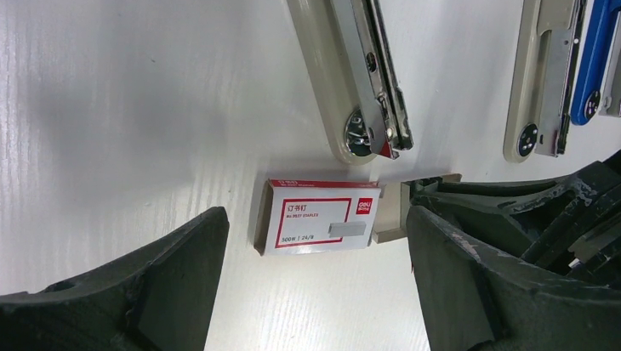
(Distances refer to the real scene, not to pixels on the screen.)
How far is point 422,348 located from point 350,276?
5.45 inches

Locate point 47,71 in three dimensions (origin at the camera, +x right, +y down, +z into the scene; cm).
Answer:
(-9.1, -3.6, 12.8)

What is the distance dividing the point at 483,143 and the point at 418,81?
9.2 centimetres

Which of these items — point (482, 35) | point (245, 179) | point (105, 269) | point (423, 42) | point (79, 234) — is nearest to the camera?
point (105, 269)

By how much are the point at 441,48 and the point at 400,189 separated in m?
0.092

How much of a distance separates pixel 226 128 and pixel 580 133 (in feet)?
1.208

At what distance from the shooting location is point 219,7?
150 millimetres

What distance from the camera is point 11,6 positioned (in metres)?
0.119

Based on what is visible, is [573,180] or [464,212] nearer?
[573,180]

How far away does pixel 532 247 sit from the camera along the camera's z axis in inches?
5.85

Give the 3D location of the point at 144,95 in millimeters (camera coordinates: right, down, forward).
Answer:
(-66, -32, 146)

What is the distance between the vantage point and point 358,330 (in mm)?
266

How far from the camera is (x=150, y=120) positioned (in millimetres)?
150

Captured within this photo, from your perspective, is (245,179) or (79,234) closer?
(79,234)

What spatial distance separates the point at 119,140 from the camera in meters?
0.147

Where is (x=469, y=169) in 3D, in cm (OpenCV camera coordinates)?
(12.2, -0.5, 27.7)

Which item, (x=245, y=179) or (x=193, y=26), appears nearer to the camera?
(x=193, y=26)

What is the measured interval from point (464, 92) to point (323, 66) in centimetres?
12.3

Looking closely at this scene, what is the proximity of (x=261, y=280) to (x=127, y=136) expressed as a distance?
105 millimetres

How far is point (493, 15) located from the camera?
23.9 cm

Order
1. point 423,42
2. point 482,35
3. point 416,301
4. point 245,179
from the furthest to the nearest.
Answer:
point 416,301
point 482,35
point 423,42
point 245,179

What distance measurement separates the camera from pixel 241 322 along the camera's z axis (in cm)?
20.7

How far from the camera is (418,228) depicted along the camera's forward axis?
0.428ft
